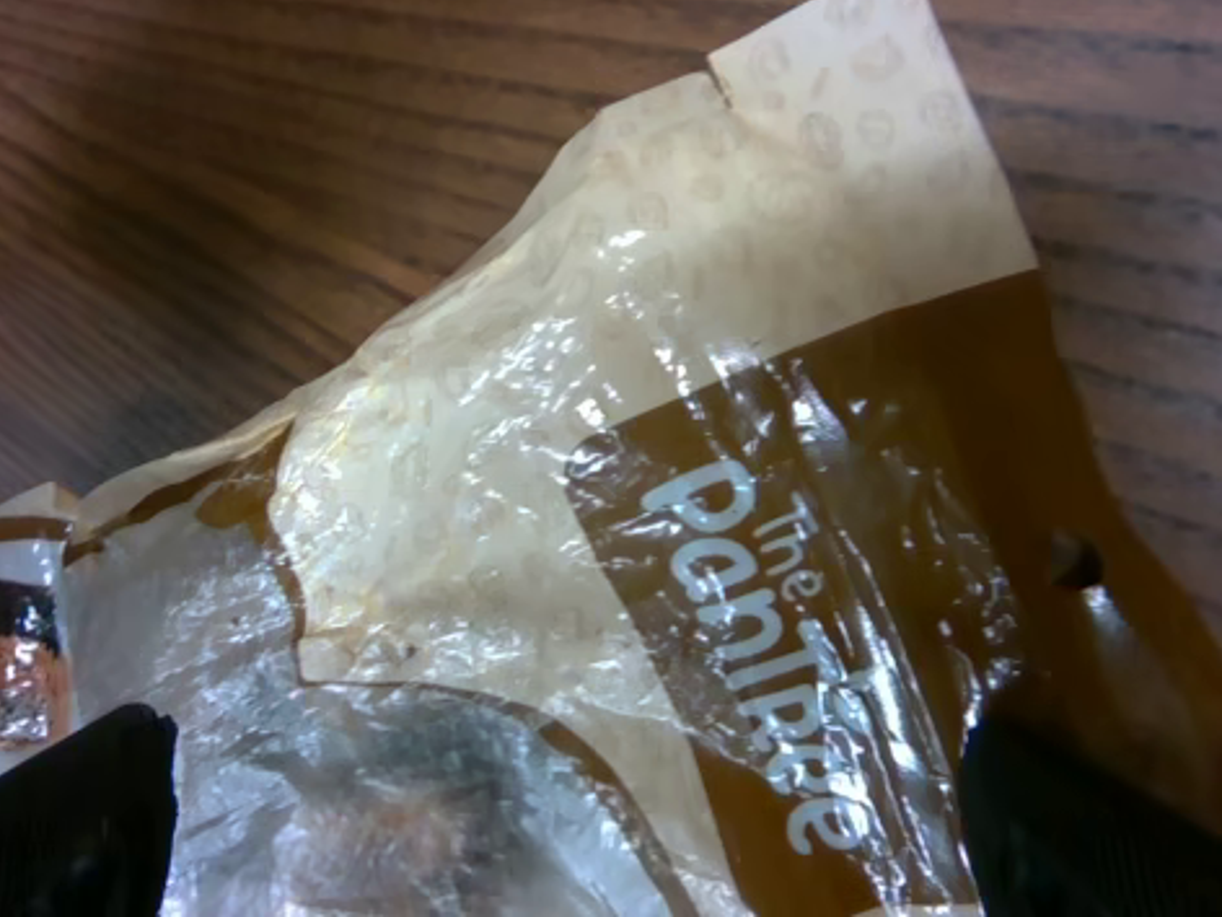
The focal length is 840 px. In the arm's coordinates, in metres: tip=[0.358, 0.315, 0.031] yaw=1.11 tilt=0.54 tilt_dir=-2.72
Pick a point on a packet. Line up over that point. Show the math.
Packet: pixel (581, 610)
Where the gripper would land: (663, 681)
Error right in the picture: about -0.012 m
Error up in the picture: about 0.009 m
Picture right, in the arm's axes = (cos(yaw), sin(yaw)) = (cos(1.11), sin(1.11)) = (0.445, 0.896)
Picture up, in the arm's axes = (-sin(yaw), cos(yaw)) = (-0.896, 0.445)
Move = error right * picture right + error up * picture up = -0.012 * (0.445, 0.896) + 0.009 * (-0.896, 0.445) = (-0.013, -0.007) m
Target = tip + move = (0.358, 0.315) + (-0.013, -0.007) = (0.345, 0.308) m
Length of the move = sqrt((-0.013)^2 + (-0.007)^2) = 0.015 m
Lined up before the move (within 0.02 m)? 0.015 < 0.02, so yes
